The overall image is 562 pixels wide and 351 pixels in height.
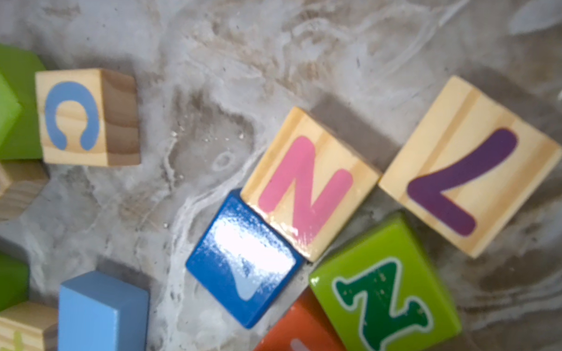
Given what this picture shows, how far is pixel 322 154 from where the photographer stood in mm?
83

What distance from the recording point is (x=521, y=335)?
0.077 metres

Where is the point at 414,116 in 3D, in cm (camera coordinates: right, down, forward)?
(3.8, -1.5, 8.6)

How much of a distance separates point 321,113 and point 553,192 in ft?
0.216

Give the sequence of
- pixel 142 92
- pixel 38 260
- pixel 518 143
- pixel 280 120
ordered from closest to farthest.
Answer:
pixel 518 143
pixel 280 120
pixel 142 92
pixel 38 260

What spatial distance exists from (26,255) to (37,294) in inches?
0.68

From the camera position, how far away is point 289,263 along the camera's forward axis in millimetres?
88

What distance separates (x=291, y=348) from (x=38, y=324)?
0.113 meters

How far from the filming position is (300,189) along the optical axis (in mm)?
86

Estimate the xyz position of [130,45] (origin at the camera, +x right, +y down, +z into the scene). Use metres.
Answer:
(-0.052, -0.042, 0.123)

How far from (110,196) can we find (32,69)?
51 mm

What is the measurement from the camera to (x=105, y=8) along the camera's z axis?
126 millimetres

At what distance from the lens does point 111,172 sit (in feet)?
0.430

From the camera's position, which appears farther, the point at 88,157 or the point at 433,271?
the point at 88,157

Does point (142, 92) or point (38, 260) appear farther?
point (38, 260)

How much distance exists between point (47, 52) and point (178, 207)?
0.261 ft

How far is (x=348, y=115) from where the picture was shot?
0.307 feet

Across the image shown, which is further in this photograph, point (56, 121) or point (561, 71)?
point (56, 121)

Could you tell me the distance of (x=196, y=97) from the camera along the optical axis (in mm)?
114

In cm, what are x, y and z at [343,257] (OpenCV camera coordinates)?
(1.6, 2.0, 7.8)

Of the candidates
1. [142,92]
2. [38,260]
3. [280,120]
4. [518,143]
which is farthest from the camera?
[38,260]

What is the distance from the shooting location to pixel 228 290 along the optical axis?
0.096 metres

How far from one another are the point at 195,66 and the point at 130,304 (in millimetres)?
83
